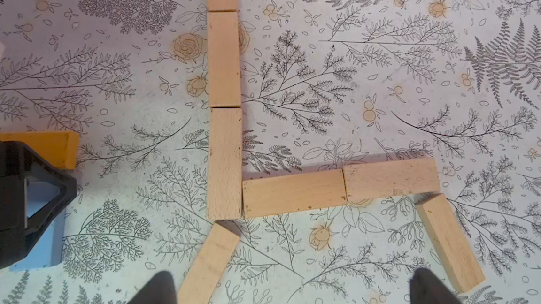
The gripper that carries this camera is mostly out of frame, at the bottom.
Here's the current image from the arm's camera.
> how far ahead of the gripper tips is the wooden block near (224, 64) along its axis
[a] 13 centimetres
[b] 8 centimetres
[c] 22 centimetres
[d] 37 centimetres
c
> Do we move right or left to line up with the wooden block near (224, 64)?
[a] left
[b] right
a
